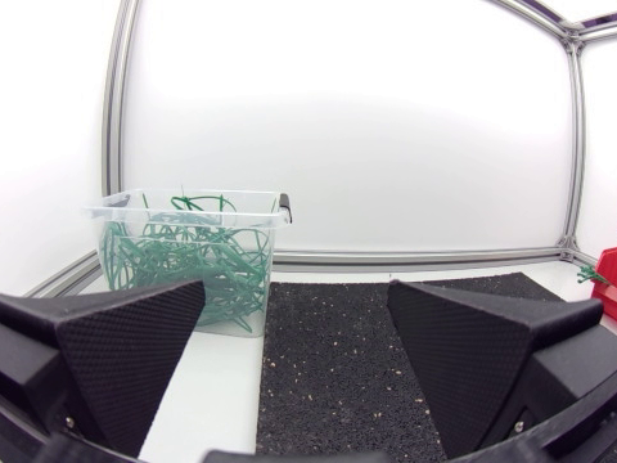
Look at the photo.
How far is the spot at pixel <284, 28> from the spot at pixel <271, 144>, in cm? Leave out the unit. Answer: 26
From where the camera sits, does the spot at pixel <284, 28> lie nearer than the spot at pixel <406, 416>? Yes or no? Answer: No.
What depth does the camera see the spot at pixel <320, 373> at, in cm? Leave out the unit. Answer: 30
